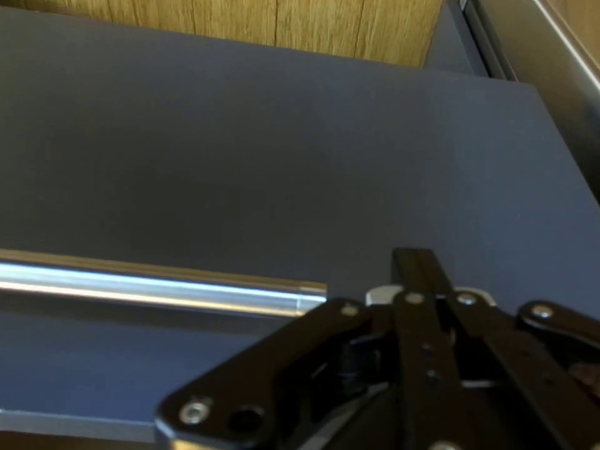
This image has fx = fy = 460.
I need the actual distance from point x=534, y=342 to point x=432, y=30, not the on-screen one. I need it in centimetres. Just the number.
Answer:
87.6
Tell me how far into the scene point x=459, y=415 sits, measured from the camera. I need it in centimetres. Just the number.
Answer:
7.5
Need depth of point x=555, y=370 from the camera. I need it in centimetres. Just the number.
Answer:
8.8
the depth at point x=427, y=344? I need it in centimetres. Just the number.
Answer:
9.8
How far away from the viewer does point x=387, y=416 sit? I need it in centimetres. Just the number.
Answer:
8.5
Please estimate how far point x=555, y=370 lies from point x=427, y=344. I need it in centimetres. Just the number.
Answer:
2.5
